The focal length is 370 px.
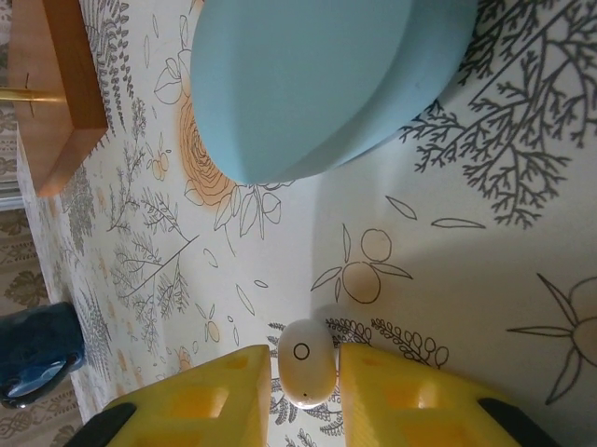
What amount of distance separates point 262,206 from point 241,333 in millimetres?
54

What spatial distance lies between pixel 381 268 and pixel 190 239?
3.79 inches

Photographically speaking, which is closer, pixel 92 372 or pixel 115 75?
pixel 115 75

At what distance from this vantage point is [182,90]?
5.34 inches

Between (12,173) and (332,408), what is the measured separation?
0.761 meters

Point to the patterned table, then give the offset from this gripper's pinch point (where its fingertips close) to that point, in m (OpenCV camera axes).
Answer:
(448,280), offset (0.028, -0.024, -0.022)

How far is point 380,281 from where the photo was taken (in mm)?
84

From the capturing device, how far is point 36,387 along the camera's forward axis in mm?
373

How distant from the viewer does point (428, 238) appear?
0.073 meters

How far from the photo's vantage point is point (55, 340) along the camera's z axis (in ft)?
1.289

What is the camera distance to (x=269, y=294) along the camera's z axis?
11.8 centimetres

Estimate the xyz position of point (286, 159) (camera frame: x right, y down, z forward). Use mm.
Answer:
(-3, -11, 64)

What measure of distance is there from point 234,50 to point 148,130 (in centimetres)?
11.4

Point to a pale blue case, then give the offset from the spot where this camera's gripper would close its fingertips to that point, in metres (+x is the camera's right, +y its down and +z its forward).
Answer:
(318,74), offset (0.001, -0.058, -0.039)

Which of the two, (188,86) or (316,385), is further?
(188,86)

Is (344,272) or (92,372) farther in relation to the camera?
(92,372)

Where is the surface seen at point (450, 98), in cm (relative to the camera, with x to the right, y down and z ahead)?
(2.7, -2.2, 6.5)

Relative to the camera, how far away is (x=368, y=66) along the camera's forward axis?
0.160ft

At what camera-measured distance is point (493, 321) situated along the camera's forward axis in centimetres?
6.6
